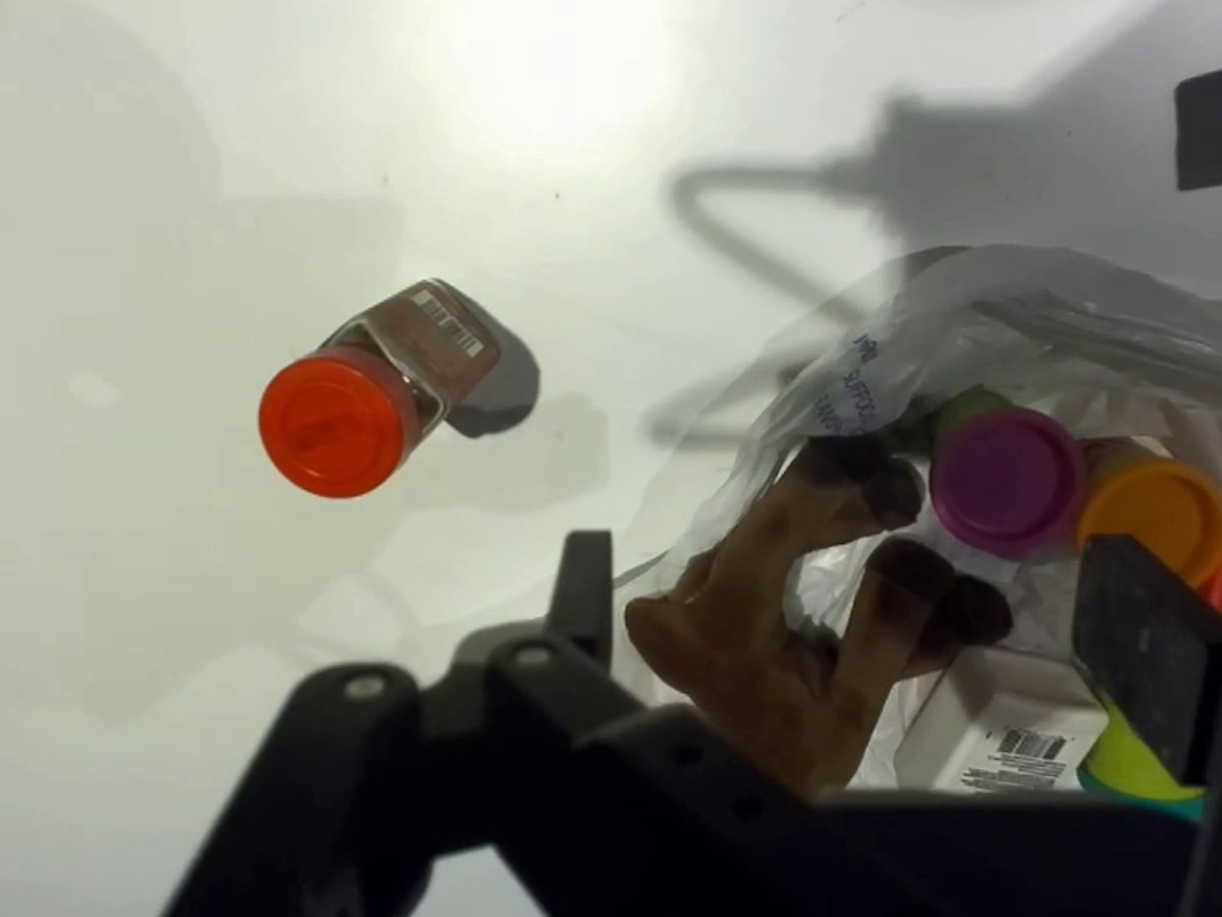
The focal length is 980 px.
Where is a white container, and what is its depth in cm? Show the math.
Location: (997, 703)
Opposite edges: (913, 720), (1106, 720)
Span in the image = 1106 - 913 = 193 px
Physical span ≈ 7.3 cm
Depth = focal length × physical span / span in the image = 980 × 7.3 / 193 = 37.1 cm
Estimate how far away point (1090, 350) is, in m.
0.353
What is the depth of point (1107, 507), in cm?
33.3
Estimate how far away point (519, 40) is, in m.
0.351
